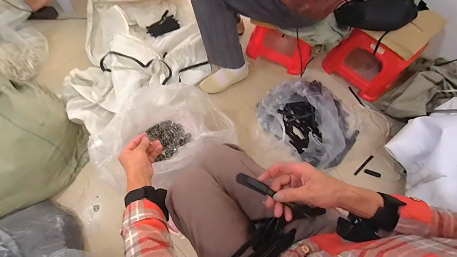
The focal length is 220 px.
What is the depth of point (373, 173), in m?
0.890
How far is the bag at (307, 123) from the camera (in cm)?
90.3
